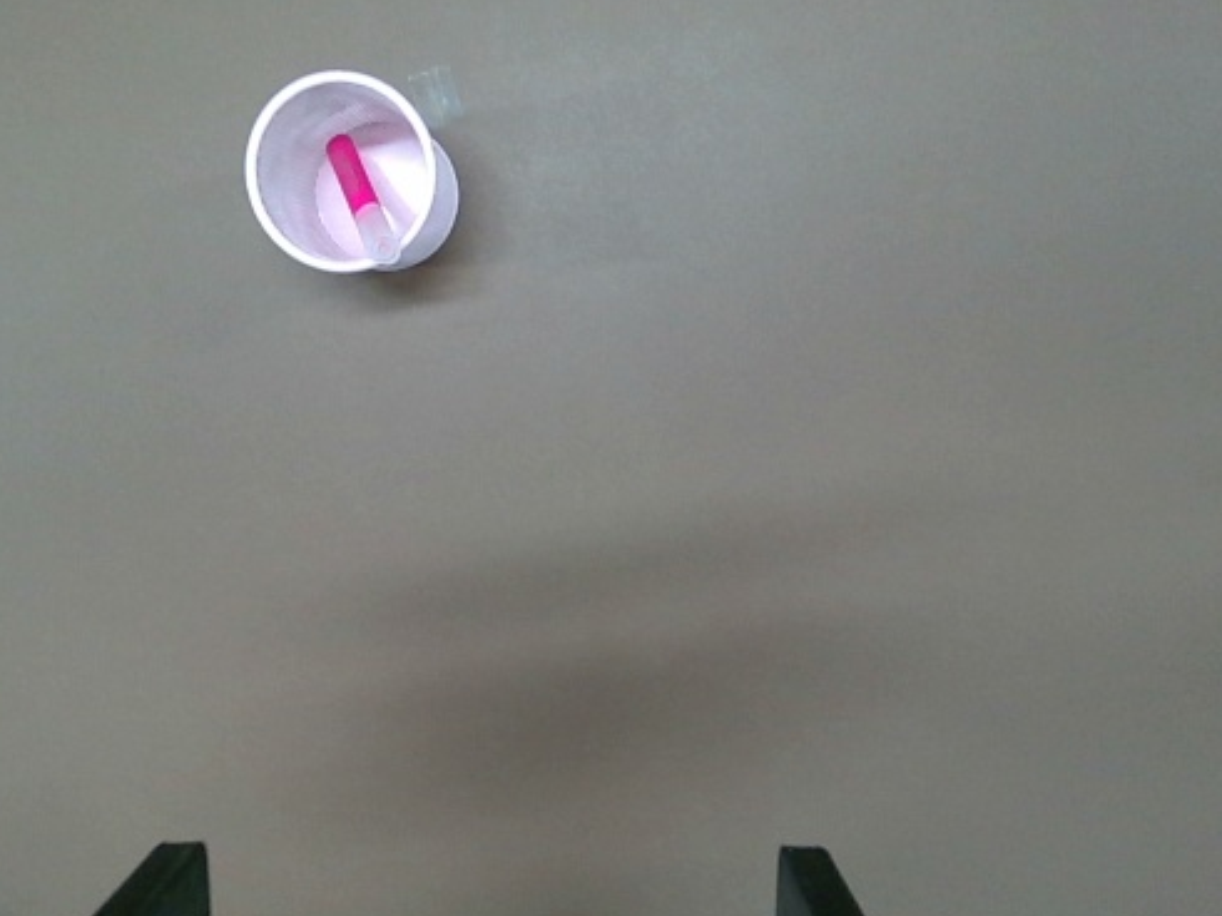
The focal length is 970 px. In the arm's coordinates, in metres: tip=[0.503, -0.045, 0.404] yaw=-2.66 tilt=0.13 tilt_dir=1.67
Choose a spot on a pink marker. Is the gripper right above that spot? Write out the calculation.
Pink marker: pixel (359, 192)
Where the gripper would land: (574, 461)
Gap right in the image: about -0.099 m
Gap up in the image: about 0.145 m
Image right, in the arm's axes = (cos(yaw), sin(yaw)) = (cos(-2.66), sin(-2.66)) = (-0.886, -0.463)
Image up, in the arm's axes = (-sin(yaw), cos(yaw)) = (0.463, -0.886)
Move = gap right * image right + gap up * image up = -0.099 * (-0.886, -0.463) + 0.145 * (0.463, -0.886) = (0.155, -0.083) m
New position = tip + move = (0.503, -0.045) + (0.155, -0.083) = (0.658, -0.128) m
Distance to move = sqrt(0.155^2 + (-0.083)^2) = 0.176 m
Lined up (within 0.02 m)? 0.176 >= 0.02, so no
